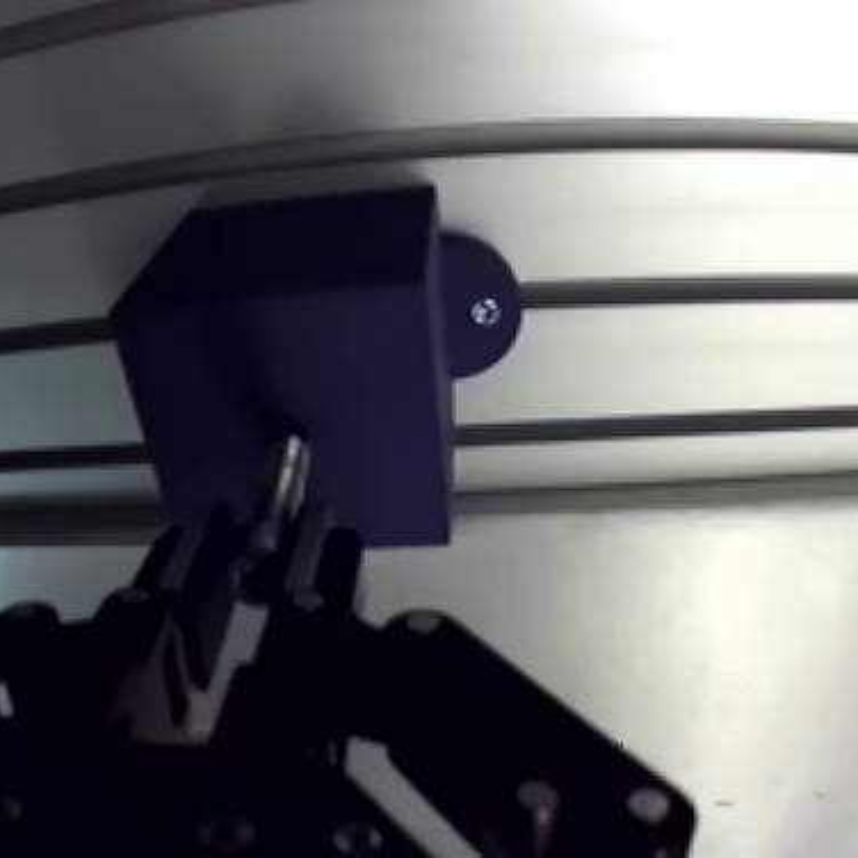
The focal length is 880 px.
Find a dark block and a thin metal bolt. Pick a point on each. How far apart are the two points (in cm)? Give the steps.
Dark block: pixel (277, 311), depth ≈ 19.1 cm
Thin metal bolt: pixel (484, 309), depth ≈ 25.1 cm
Difference across the image ≈ 5.1 cm
Depth difference = 25.1 - 19.1 = 6.0 cm
Total distance = sqrt(difference across the image^2 + depth difference^2) = sqrt(5.1^2 + 6.0^2) = 7.9 cm
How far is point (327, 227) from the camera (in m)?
0.223
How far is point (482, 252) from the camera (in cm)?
24.7
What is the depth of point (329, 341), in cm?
19.5
